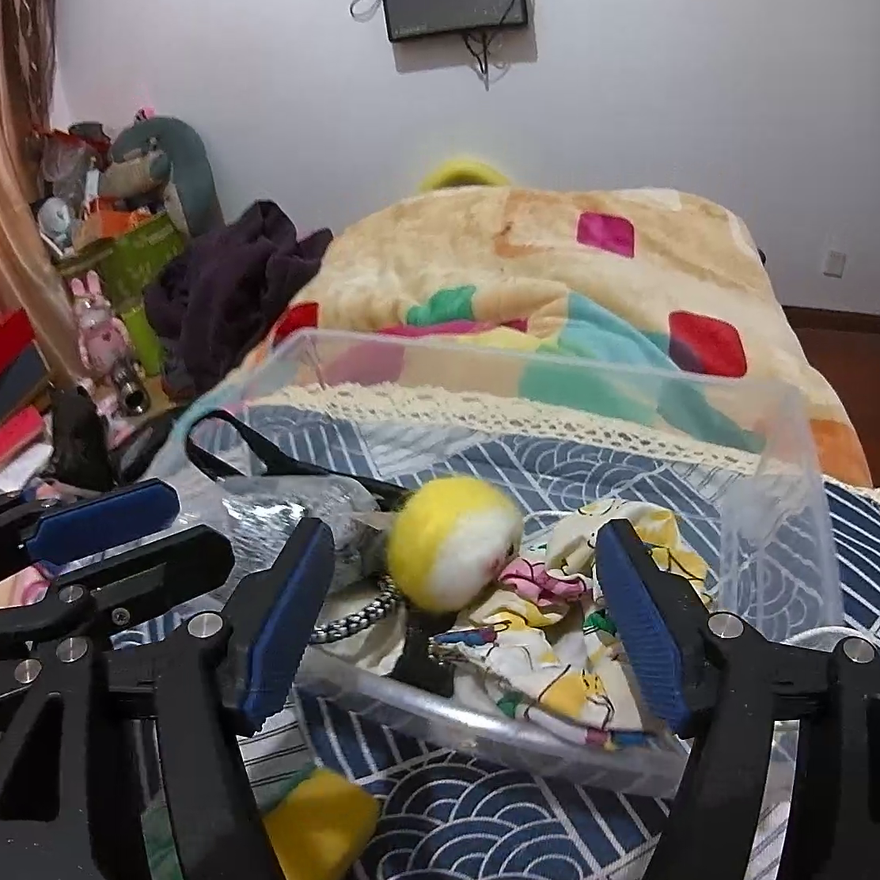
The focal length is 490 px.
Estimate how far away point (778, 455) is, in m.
0.179
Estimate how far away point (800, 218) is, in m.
1.214
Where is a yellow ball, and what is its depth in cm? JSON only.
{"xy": [456, 532], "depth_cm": 14.5}
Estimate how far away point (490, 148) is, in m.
1.310
